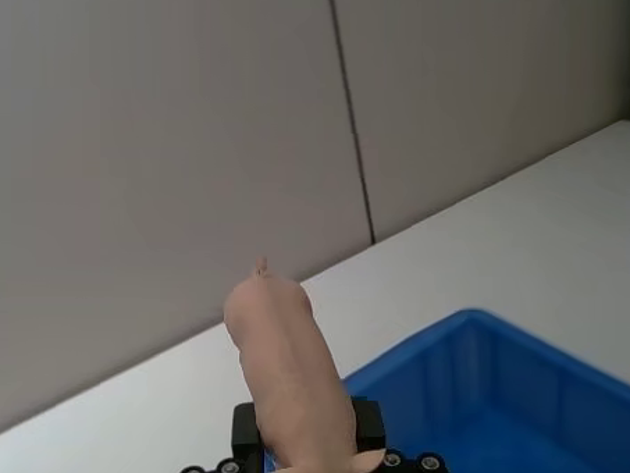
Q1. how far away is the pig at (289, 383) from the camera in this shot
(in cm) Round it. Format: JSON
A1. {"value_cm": 16}

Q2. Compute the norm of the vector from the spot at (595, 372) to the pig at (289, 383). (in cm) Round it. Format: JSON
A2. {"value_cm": 20}

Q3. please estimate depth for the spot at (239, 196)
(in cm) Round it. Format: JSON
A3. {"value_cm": 49}

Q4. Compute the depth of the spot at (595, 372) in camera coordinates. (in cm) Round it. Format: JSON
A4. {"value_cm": 29}

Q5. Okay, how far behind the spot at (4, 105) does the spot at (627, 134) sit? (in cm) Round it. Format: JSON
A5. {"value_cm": 34}

